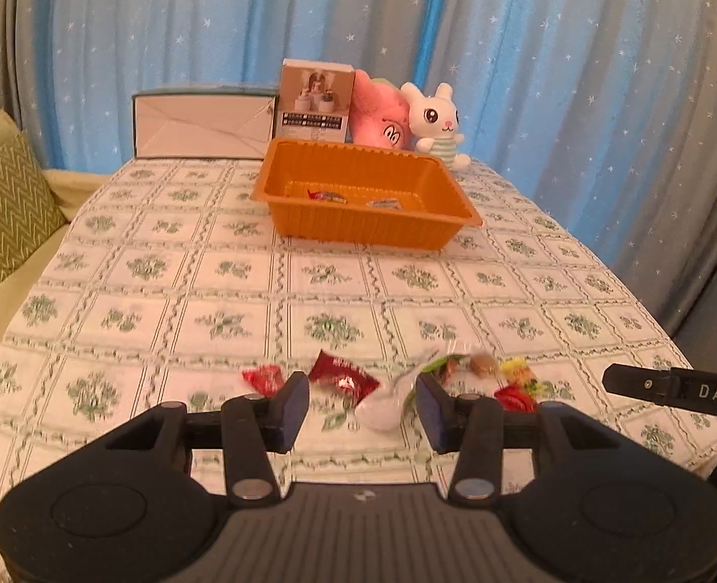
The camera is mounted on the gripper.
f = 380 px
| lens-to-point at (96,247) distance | 0.38 m. |
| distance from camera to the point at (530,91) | 0.85 m. |
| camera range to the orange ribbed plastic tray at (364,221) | 0.44 m. |
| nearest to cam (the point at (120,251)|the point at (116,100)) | The point at (120,251). |
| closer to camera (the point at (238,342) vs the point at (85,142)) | The point at (238,342). |
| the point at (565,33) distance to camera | 0.73 m. |
